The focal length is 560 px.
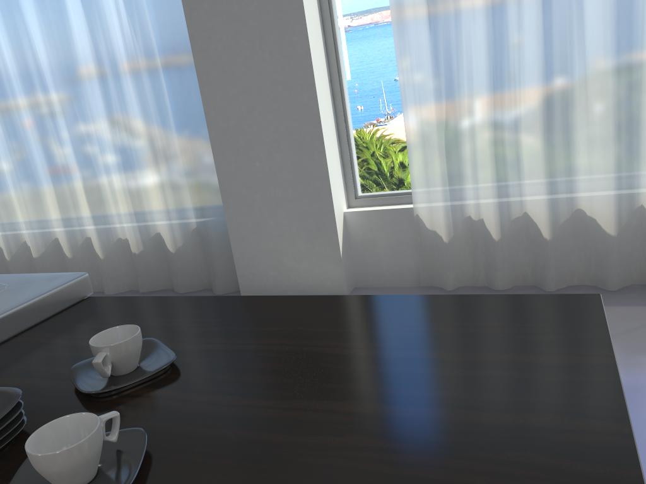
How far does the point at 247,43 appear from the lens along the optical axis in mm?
3183

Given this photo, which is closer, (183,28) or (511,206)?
(511,206)

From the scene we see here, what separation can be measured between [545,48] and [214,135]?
1.91 m

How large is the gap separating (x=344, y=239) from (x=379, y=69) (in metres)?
1.03

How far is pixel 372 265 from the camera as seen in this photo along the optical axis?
3.49m

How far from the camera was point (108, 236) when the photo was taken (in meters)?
4.07

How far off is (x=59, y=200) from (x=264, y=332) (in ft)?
12.0

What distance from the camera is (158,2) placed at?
3357 millimetres

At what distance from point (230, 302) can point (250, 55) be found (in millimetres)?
2395

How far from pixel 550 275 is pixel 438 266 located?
0.60 metres

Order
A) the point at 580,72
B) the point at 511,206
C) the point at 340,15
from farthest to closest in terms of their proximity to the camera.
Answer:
1. the point at 340,15
2. the point at 511,206
3. the point at 580,72

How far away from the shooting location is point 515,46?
2.80 metres

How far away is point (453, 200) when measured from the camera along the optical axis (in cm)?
309

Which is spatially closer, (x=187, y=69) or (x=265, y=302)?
(x=265, y=302)

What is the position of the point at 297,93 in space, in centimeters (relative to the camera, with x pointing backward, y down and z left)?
(-317, -84, 14)

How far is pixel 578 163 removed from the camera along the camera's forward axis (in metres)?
2.87

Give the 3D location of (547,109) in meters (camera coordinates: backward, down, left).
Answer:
(-2.78, -0.66, -1.12)

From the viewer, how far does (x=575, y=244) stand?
2.98 meters

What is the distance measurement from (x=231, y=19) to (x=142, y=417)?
2.86 m

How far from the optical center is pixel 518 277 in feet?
10.3

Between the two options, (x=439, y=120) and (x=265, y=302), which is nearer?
(x=265, y=302)

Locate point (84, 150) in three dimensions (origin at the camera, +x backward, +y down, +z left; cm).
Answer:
(-390, -64, 167)

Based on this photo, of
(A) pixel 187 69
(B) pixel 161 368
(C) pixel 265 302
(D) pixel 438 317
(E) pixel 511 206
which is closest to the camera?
(B) pixel 161 368
